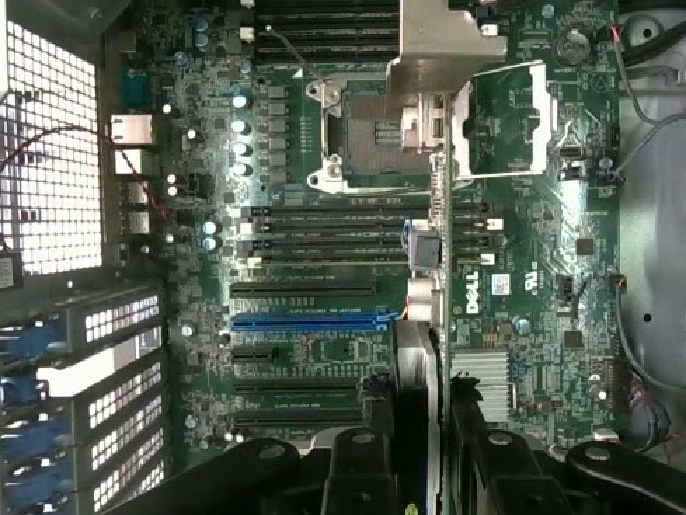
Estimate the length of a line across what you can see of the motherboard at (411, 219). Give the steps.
Real size ≈ 29.4 cm
Edges: (147, 232), (617, 209)
Size in pixels = √((617 − 147)² + (232 − 209)²) = 471 px
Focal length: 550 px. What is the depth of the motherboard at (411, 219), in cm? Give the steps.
Distance from the camera = focal length × real size ÷ size in pixels = 550 × 29.4 ÷ 471 = 34.3 cm
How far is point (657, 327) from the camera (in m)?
0.362
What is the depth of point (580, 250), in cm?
34.4
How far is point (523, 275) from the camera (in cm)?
34.7
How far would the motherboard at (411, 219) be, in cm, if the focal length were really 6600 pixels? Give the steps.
Distance from the camera = focal length × real size ÷ size in pixels = 6600 × 29.4 ÷ 471 = 412.0 cm
